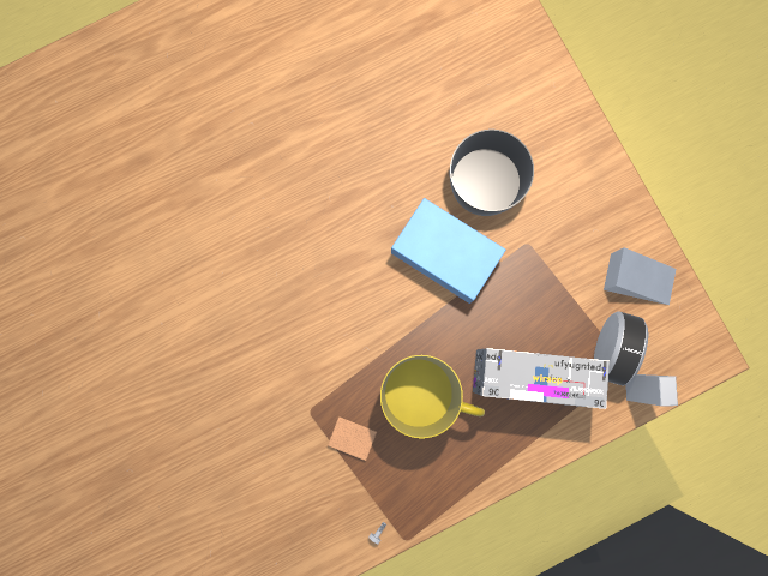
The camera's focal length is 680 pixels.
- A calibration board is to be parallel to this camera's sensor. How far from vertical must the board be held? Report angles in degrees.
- About 84°
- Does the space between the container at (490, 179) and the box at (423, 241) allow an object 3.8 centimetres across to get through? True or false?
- False
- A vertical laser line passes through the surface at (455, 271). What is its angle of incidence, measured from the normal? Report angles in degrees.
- About 0°
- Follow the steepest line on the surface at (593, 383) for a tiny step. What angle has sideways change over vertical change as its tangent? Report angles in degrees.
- About 90°
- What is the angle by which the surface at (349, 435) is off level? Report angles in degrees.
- About 0°
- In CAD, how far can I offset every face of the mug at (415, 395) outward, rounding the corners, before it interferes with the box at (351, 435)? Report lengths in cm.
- About 2.8 centimetres
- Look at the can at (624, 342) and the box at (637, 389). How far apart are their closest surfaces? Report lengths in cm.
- About 1.0 centimetres
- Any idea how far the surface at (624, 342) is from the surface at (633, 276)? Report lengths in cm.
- About 10.0 centimetres
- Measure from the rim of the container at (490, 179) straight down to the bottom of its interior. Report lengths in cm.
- About 5.5 centimetres
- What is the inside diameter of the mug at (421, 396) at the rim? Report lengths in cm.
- About 9.0 centimetres
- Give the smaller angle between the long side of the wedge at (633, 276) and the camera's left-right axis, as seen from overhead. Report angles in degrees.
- About 13°
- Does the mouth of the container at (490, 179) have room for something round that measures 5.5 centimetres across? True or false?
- True
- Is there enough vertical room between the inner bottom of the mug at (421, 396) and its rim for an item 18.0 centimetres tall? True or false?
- False
